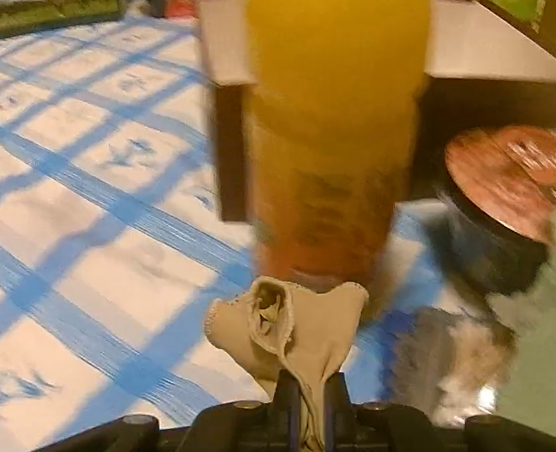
Between the spot at (x=78, y=35) and the spot at (x=75, y=304), the one closer to the camera is the spot at (x=75, y=304).
Seen from the camera, the spot at (x=205, y=275) lies at a depth of 0.352 m.
The spot at (x=310, y=317) has a depth from the camera of 0.143 m.
The photo places the spot at (x=67, y=330) at a depth of 0.310 m.
The depth of the spot at (x=398, y=6) is 0.195 m.
A string stretched from the spot at (x=78, y=35) to the spot at (x=67, y=330) would measure 0.573 m.
Measured from the camera, the spot at (x=403, y=347) is 0.297 m away.
